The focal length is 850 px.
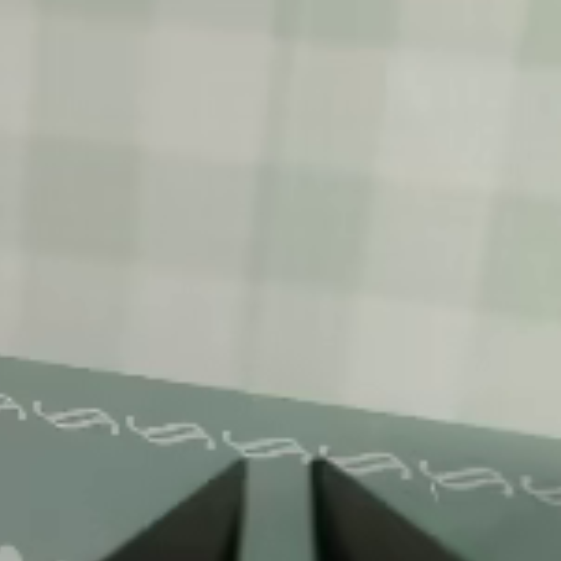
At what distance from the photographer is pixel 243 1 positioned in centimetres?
28.4

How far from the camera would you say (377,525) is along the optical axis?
15.2 centimetres

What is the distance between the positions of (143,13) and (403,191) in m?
0.105

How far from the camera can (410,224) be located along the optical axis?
0.293 metres

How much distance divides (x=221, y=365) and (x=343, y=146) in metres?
0.089

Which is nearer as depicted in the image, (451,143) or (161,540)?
(161,540)

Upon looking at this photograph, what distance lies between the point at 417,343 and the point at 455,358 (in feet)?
0.046

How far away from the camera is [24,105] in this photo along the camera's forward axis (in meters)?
0.297

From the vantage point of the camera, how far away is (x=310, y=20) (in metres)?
0.283

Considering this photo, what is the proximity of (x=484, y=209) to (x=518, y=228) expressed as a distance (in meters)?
0.013

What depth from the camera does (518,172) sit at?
28.6 centimetres

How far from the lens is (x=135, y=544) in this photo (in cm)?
14.3

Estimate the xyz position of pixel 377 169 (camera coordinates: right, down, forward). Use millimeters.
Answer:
(33, -38, 290)

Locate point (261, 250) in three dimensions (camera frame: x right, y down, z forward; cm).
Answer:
(-0.7, -1.0, 29.9)

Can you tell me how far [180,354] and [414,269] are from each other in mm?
89

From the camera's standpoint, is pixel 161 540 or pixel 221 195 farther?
pixel 221 195

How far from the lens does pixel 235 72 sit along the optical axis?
11.34 inches

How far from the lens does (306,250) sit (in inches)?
11.73

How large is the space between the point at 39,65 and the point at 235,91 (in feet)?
0.224

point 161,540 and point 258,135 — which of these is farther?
point 258,135

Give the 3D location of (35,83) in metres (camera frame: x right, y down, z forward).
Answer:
(-0.084, -0.068, 0.295)
